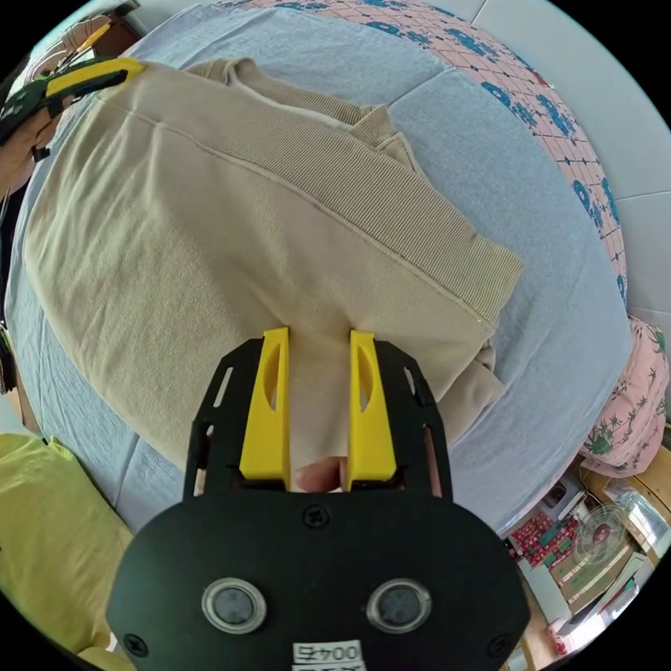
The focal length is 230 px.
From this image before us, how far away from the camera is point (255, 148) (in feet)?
0.405

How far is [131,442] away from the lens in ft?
0.596

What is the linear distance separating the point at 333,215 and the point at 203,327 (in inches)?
4.81

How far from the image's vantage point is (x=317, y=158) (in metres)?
0.128

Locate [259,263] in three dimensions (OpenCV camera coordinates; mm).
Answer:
(-51, -50, 147)

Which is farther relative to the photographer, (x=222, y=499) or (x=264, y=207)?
(x=264, y=207)

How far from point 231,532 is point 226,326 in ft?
0.450

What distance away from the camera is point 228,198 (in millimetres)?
135

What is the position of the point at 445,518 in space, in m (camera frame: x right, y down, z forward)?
(0.029, 0.046, 0.042)

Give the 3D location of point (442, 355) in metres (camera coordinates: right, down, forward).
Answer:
(0.076, 0.014, 0.152)

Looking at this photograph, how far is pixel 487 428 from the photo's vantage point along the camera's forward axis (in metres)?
0.194

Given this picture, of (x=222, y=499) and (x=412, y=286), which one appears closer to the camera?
(x=222, y=499)

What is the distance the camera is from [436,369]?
0.153 metres

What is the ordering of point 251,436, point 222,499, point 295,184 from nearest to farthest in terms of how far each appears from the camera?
point 222,499, point 251,436, point 295,184

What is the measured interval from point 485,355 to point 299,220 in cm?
16.9

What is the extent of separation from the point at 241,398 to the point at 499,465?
308mm

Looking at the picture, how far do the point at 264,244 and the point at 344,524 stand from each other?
0.504 ft

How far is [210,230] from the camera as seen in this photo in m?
0.139

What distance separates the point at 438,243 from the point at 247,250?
132 millimetres

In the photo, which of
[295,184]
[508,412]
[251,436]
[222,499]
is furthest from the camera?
[508,412]

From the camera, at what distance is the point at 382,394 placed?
0.083 m

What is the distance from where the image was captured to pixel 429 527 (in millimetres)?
41

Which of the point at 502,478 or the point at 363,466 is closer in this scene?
the point at 363,466
